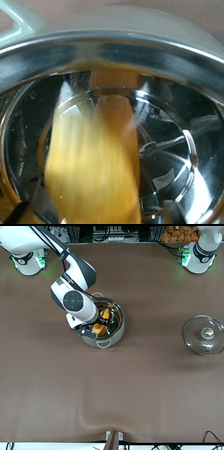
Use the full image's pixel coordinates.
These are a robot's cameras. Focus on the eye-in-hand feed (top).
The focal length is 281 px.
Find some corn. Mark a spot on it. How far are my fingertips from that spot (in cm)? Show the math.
Where the fingertips would meet: pixel (99, 208), depth ≈ 16.4 cm
Corn: pixel (95, 178), depth ≈ 15.2 cm
Forward = object depth - fingertip depth = 15.2 - 16.4 = -1.2 cm
Right of the fingertips ≈ -0.2 cm
Down from the fingertips ≈ -2.1 cm
Total distance = √(forward² + right² + down²) = √((-1.2)² + (-0.2)² + (-2.1)²) = 2.4 cm
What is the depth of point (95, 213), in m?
0.16
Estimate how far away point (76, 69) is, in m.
0.11
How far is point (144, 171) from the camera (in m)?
0.19
